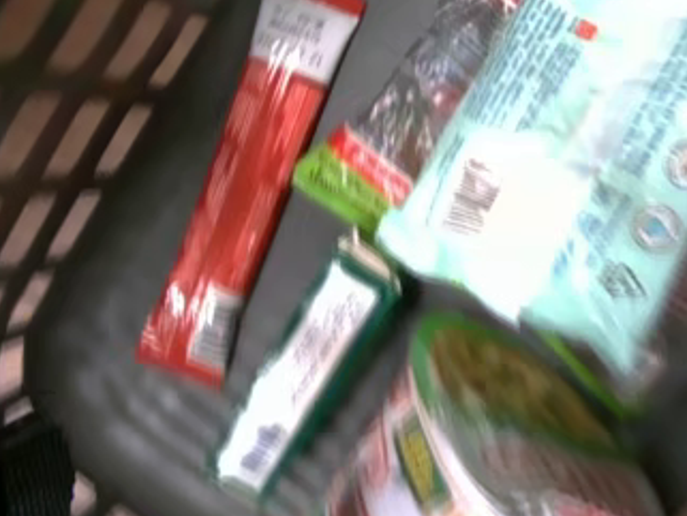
### For the next grasp on the green packet at pixel column 339, row 320, shift left or shift right? Tell me briefly.
The green packet at pixel column 339, row 320? left.

### how far forward along the approach axis is the green packet at pixel column 339, row 320 relative to the finger tips
Use cm. Tell me briefly.
About 11 cm along the axis.

